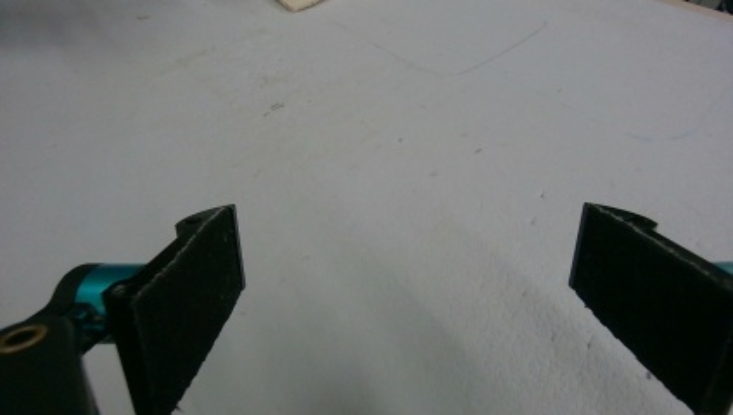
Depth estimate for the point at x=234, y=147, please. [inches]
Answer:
8.4 inches
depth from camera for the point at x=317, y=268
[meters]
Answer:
0.163 meters
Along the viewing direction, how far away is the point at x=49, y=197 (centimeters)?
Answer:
19.0 centimeters
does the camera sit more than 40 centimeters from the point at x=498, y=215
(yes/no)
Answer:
No
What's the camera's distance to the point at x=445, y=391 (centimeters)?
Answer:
13.0 centimeters
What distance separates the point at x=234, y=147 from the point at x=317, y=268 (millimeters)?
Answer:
95 millimeters
